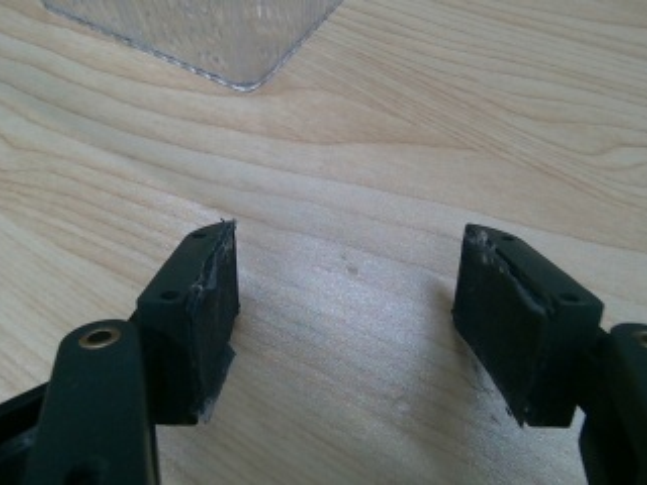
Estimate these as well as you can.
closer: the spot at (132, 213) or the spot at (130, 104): the spot at (132, 213)
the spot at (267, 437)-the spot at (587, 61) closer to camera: the spot at (267, 437)
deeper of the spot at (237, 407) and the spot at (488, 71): the spot at (488, 71)
